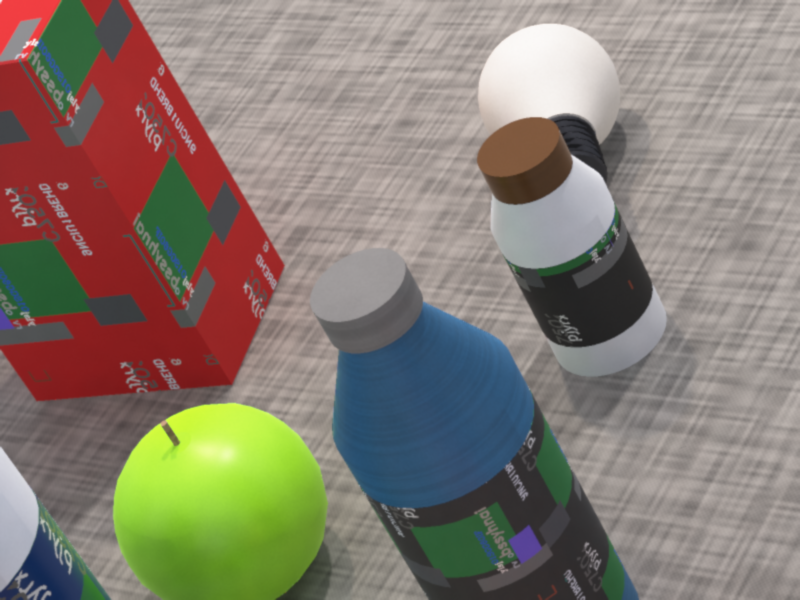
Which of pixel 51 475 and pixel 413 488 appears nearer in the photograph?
pixel 413 488

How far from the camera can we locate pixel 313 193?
42.21 inches

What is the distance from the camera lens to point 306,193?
3.524 feet

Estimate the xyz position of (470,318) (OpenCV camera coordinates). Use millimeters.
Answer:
(26, 7, 971)

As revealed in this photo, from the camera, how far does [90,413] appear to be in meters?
1.024

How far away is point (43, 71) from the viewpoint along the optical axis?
0.909 meters

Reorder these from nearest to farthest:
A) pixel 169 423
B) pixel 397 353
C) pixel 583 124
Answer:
pixel 397 353 → pixel 169 423 → pixel 583 124

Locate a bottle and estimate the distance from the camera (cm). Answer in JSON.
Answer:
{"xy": [455, 447], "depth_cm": 74.9}

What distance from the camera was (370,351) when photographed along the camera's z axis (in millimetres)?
744

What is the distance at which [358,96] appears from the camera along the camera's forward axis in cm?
111.1

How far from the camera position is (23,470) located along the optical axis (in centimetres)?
101.5

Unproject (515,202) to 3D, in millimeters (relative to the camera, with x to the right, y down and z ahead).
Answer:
(39, -33, 877)

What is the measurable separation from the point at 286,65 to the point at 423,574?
0.412 meters

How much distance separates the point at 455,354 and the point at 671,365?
17.5 centimetres

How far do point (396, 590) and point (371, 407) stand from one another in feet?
0.483

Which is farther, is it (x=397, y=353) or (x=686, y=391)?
(x=686, y=391)

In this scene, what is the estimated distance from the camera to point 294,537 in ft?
2.857

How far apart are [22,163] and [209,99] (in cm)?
22.7
